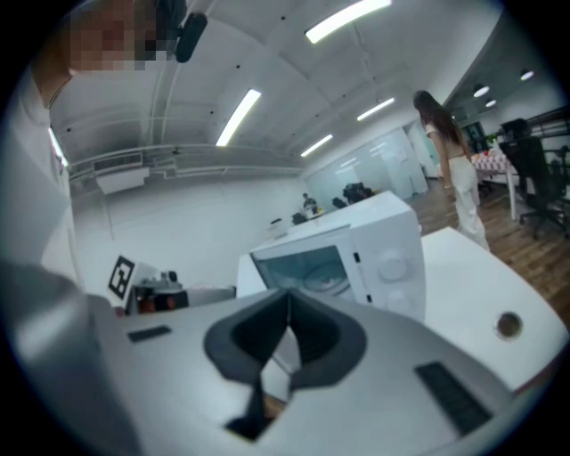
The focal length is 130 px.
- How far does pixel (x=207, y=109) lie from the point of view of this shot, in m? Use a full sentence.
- The depth of pixel (x=207, y=109) is 1.927 meters.
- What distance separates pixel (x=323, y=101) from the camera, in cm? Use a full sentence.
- In this image, the depth of pixel (x=323, y=101) is roughly 301.0 centimeters.
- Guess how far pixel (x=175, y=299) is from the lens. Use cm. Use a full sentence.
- The camera is separated from pixel (x=175, y=299) by 11.9 centimeters.
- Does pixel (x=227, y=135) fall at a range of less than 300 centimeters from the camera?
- yes
